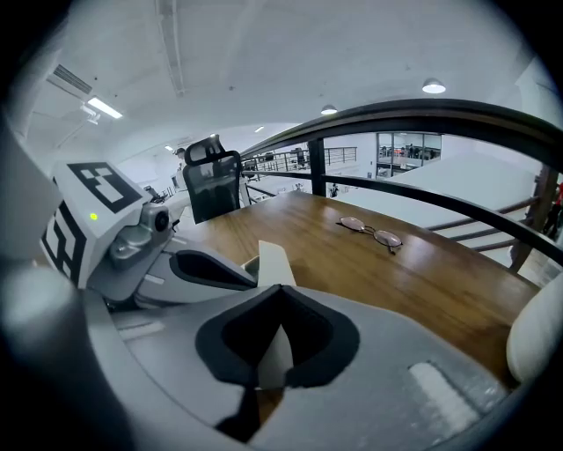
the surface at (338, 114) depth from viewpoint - 34.0 cm.
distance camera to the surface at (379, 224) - 25.5 cm.
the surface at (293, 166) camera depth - 501.5 cm.
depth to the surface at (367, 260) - 18.3 cm.
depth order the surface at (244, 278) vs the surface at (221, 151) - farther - The surface at (221, 151).
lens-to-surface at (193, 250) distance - 11.3 cm.
